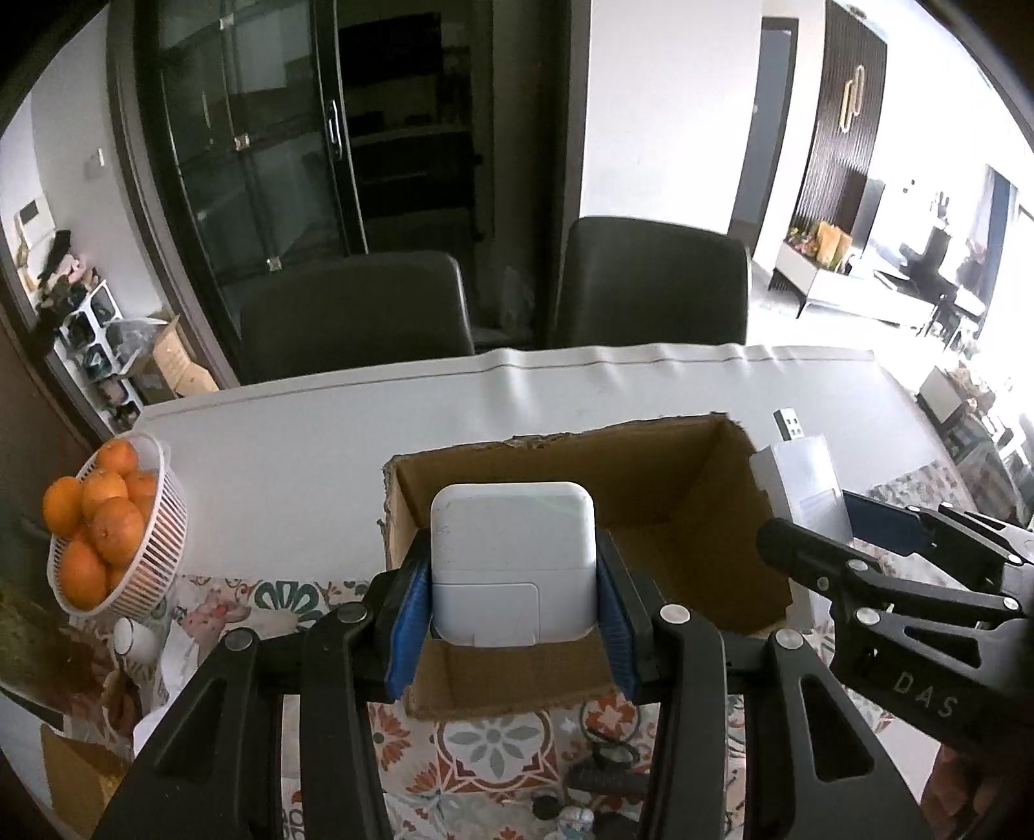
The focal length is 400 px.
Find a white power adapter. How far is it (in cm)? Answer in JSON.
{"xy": [511, 549], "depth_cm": 9.6}
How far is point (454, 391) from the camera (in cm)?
47.8
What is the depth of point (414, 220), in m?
2.62
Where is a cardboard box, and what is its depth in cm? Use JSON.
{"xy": [673, 491], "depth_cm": 30.3}
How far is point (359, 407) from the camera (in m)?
0.46
